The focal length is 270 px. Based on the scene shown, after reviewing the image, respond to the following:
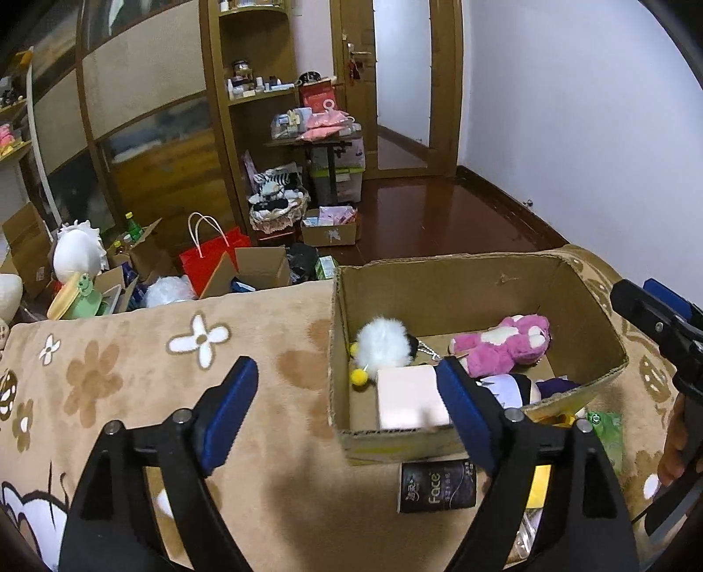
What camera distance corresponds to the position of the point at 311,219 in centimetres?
116.9

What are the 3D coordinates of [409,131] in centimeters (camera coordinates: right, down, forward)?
(43.9, -111.4, 167.5)

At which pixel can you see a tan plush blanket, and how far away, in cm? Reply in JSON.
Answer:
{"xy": [132, 352], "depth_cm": 29.2}

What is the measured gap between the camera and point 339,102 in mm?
1397

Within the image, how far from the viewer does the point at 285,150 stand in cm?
124.5

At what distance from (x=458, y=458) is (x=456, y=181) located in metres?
2.119

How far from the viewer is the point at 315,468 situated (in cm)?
19.8

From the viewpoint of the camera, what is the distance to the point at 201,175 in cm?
105.6

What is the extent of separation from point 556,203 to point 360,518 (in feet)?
5.140

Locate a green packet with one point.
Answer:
[609, 434]

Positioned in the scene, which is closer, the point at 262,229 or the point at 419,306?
the point at 419,306

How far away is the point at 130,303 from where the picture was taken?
2.187 feet

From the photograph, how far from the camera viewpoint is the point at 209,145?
97.6 cm

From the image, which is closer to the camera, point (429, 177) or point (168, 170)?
point (168, 170)

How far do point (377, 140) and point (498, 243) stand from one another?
105.0 centimetres

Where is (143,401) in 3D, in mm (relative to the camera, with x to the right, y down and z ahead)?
(-250, 139, 239)

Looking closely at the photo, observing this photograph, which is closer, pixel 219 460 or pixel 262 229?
pixel 219 460

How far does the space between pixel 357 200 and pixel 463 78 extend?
126.2 cm

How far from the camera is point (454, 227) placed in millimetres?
1379
